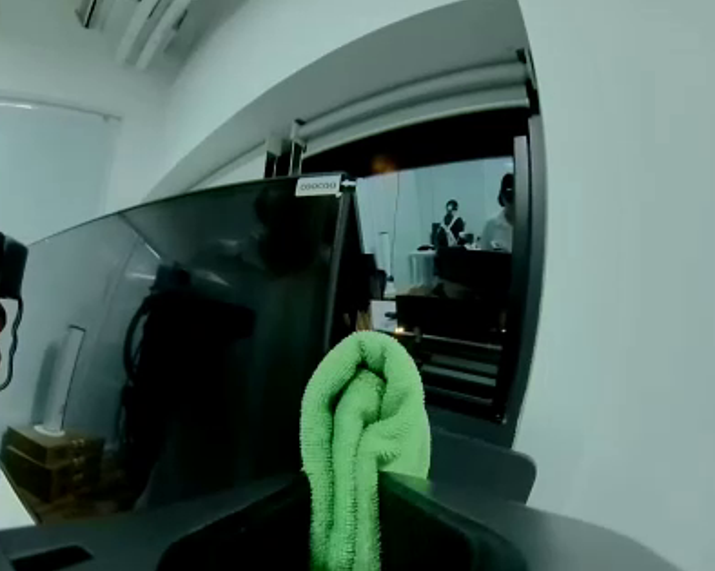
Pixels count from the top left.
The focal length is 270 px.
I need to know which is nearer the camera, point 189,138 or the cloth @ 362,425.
the cloth @ 362,425
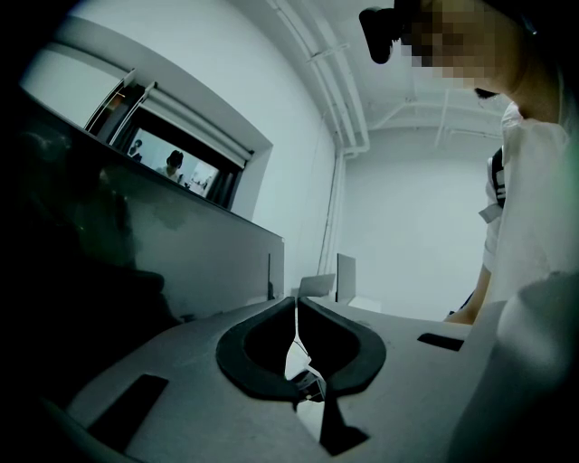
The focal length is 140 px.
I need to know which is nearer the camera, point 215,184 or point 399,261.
point 215,184
